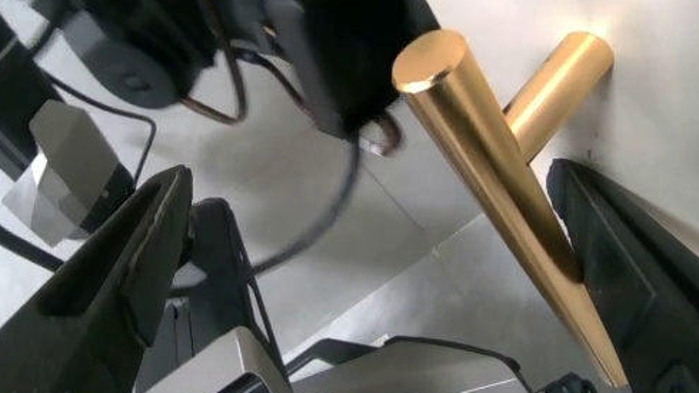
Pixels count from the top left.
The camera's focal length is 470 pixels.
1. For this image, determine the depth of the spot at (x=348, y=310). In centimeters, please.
Around 96.0 centimeters
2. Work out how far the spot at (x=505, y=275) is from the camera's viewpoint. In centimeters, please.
Around 77.1 centimeters
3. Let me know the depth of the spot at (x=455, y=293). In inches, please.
Around 31.8 inches
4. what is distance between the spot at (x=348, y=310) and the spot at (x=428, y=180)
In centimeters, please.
Around 34.0 centimeters
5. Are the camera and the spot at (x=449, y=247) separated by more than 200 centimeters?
No
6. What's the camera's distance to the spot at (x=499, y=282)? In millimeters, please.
Around 770 millimeters
